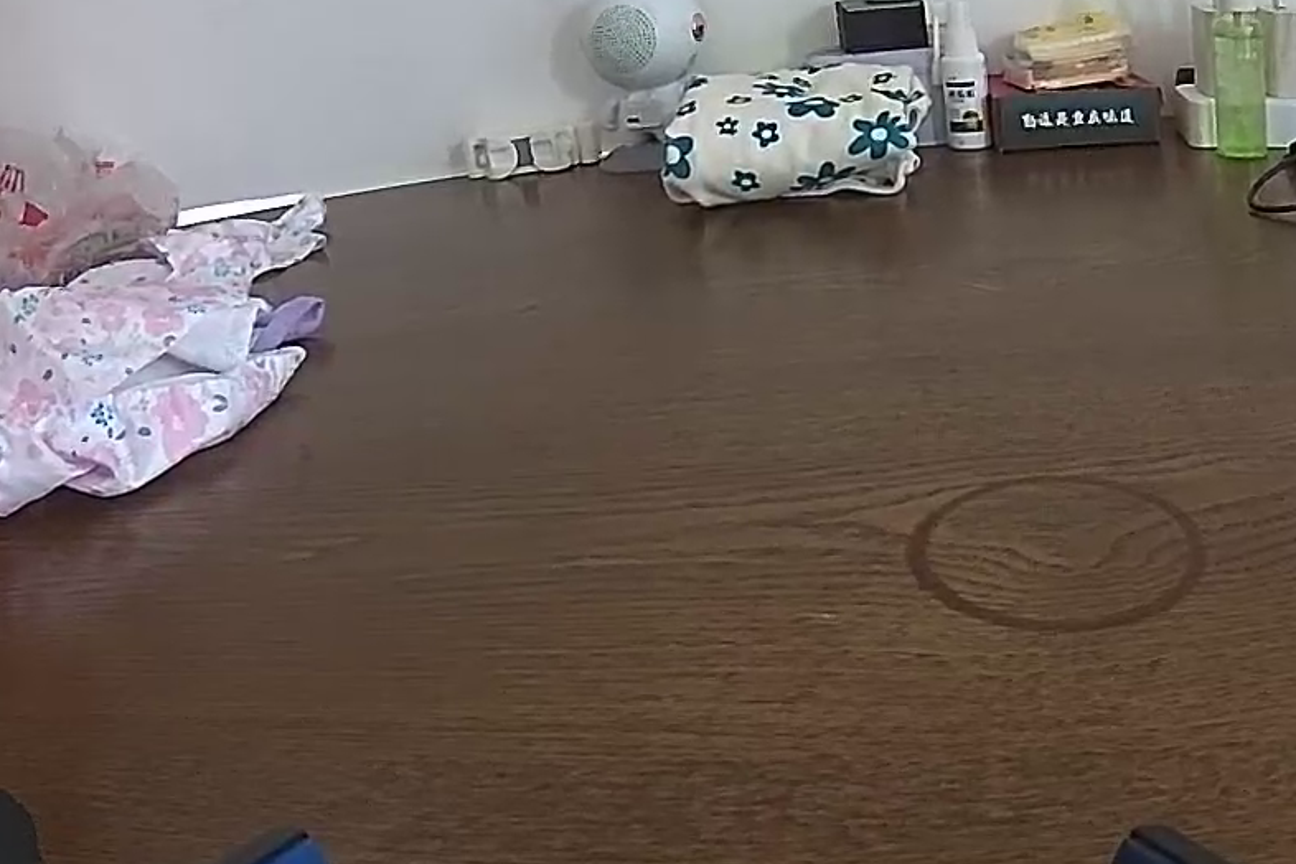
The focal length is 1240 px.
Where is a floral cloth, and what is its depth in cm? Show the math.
Location: (754, 136)
Edges: (665, 143), (920, 124)
Apparent size = √((920 − 665)² + (143 − 124)²) = 256 px
Physical size ≈ 14.0 cm
Distance = focal length × physical size / apparent size = 1240 × 14.0 / 256 = 67.8 cm
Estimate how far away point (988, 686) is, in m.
0.278
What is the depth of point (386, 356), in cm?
53.9
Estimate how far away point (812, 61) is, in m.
0.759
